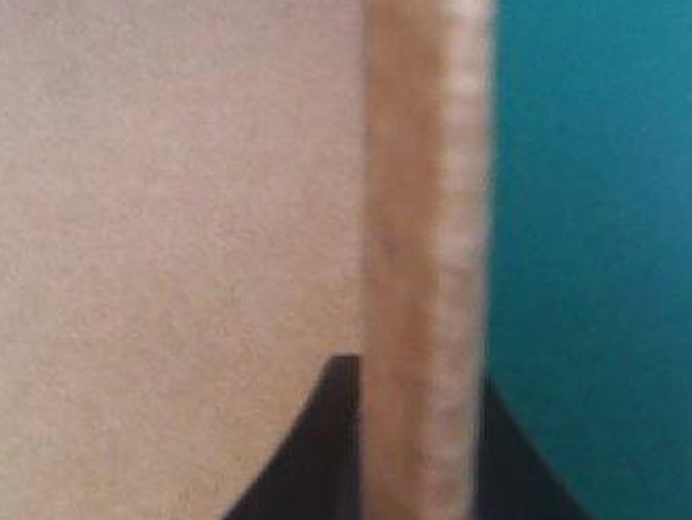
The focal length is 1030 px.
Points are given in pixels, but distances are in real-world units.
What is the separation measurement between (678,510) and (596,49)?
0.149m

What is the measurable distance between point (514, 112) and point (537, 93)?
0.41 inches

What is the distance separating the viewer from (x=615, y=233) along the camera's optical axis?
33.3 centimetres

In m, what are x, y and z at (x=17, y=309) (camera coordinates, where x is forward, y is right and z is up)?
(0.185, -0.057, -0.008)

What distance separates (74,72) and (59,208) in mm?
23

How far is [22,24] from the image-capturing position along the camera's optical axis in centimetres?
17.3

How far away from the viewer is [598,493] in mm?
323

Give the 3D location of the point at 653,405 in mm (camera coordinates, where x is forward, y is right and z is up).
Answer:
(318, 94, -44)

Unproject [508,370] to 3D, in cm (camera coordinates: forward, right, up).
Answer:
(34.5, 5.4, -3.6)

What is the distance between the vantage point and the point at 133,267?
7.03 inches

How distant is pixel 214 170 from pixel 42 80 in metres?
0.033

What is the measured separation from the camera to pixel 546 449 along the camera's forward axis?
334 millimetres

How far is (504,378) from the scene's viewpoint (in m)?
0.345

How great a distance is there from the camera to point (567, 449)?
0.330m

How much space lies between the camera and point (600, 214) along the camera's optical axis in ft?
1.102

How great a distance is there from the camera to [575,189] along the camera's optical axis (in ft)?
1.121
